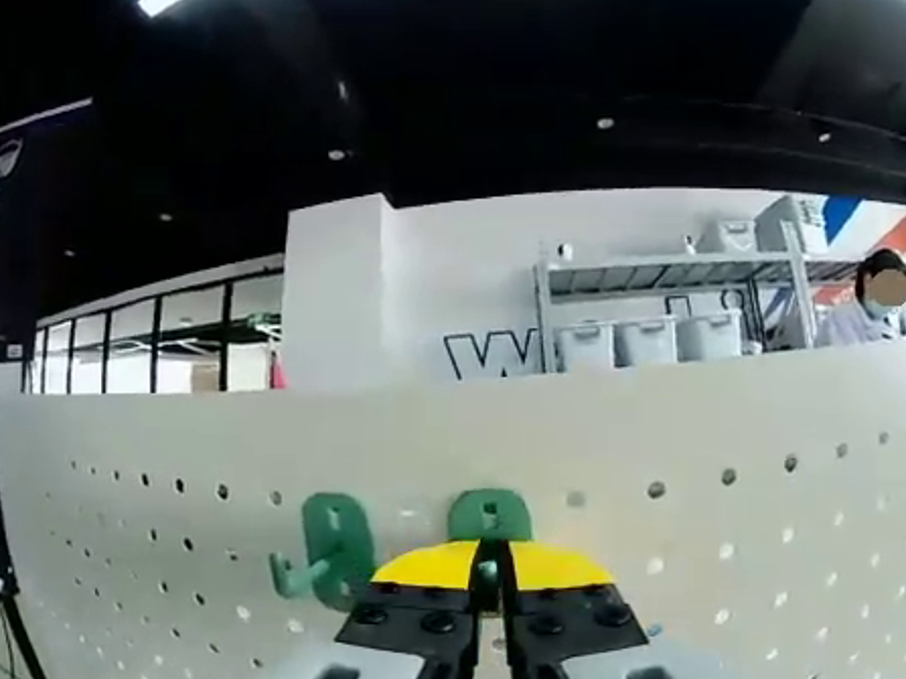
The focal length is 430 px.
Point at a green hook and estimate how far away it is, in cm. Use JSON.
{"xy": [489, 515], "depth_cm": 12.1}
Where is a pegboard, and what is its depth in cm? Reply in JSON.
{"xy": [785, 511], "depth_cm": 11.1}
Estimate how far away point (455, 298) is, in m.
2.739
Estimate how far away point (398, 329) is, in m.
2.696
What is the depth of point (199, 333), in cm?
348.4
